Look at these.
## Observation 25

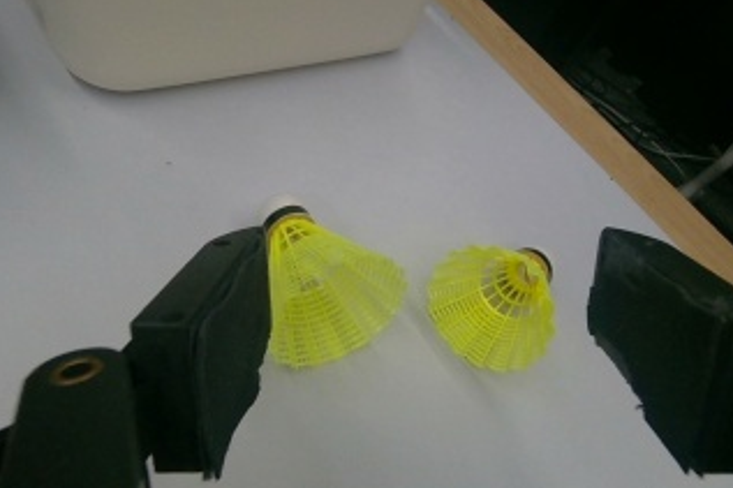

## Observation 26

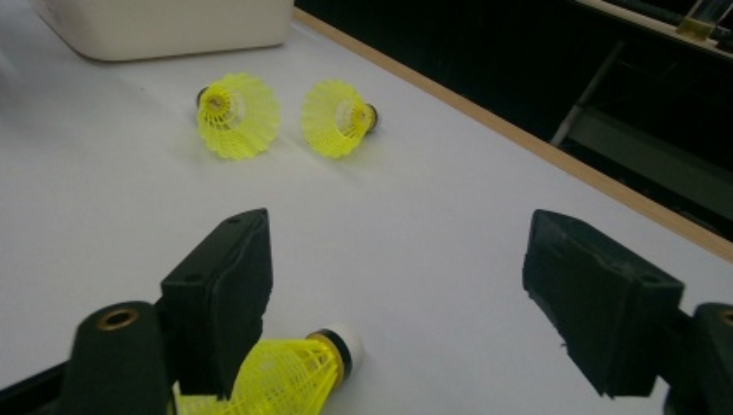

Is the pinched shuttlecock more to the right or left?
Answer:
Left.
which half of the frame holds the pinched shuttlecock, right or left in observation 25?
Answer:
Right.
